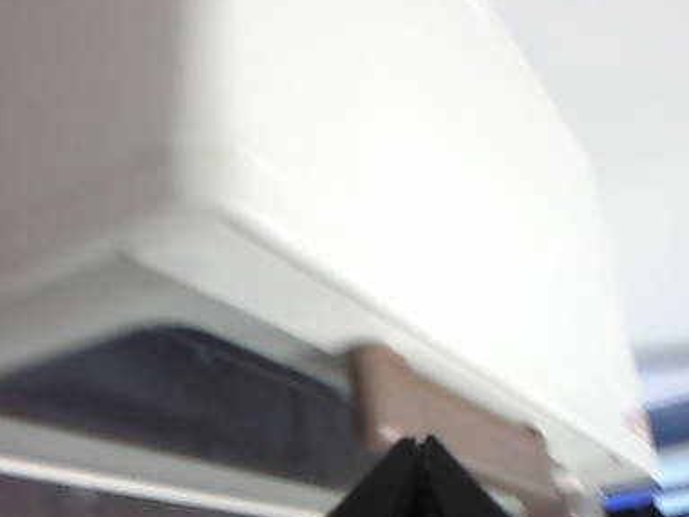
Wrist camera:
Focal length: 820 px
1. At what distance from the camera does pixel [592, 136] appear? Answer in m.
About 0.702 m.
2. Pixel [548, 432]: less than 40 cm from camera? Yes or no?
Yes.
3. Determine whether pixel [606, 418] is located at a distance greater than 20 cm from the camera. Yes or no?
Yes.
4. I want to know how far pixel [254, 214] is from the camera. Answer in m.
About 0.161 m.
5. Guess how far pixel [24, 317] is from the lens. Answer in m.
About 0.183 m.
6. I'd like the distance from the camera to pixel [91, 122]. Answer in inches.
About 6.5 in.
